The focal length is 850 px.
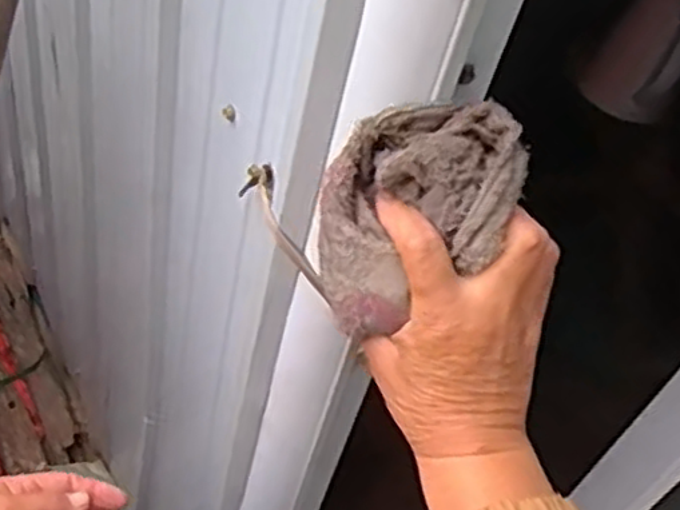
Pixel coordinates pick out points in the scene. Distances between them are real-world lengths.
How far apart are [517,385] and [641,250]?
109.9cm

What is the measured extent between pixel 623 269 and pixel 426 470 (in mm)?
1139

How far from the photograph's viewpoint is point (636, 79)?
1.455 meters

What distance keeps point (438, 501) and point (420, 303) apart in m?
0.102

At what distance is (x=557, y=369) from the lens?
5.259ft

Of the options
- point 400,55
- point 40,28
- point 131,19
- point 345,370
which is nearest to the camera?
point 400,55

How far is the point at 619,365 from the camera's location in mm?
1476

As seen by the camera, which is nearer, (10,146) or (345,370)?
(345,370)

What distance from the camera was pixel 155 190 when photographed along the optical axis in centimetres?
82.9

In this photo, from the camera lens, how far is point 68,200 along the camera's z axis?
1330 millimetres

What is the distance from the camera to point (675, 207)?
144.2 cm

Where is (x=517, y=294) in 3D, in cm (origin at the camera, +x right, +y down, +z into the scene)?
(8.7, 2.0, 44.5)

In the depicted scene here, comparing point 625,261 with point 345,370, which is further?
point 625,261

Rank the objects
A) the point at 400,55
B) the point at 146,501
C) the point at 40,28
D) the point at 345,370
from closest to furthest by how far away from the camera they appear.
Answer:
the point at 400,55 → the point at 345,370 → the point at 40,28 → the point at 146,501

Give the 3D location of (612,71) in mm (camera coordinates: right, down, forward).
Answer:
(446, -307, 1506)

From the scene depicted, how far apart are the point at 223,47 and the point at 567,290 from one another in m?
1.115

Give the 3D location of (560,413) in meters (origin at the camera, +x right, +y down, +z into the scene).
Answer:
(0.377, 0.276, 1.567)

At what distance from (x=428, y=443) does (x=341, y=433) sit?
0.901 ft

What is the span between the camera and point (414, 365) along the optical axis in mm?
449

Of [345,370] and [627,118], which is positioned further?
[627,118]

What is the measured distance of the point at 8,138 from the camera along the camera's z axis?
152.4 centimetres

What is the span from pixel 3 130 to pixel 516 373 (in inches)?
51.48

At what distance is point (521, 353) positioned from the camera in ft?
1.501
